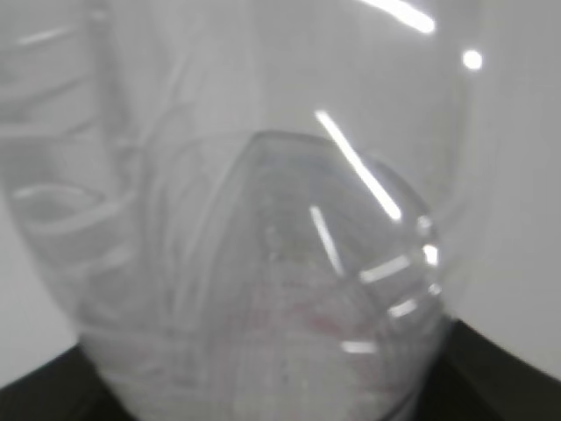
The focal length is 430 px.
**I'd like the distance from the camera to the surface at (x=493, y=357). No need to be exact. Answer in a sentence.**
That's 76 mm.

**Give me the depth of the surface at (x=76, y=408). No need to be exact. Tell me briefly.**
Somewhere near 61 mm.

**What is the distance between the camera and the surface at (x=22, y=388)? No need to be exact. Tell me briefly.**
Roughly 67 mm.

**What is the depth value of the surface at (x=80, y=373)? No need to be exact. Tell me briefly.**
About 71 mm from the camera.

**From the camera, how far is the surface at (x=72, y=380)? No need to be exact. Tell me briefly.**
Around 69 mm.

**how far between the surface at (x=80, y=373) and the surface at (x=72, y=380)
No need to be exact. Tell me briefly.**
About 2 mm.

